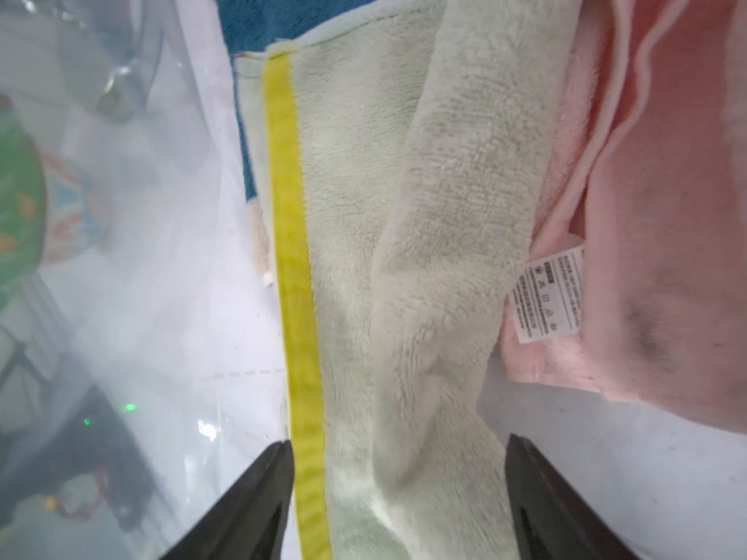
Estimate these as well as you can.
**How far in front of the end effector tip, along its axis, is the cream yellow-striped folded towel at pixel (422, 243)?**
0.048 m

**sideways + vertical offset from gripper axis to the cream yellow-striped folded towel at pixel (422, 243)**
0.007 m to the right, 0.047 m up

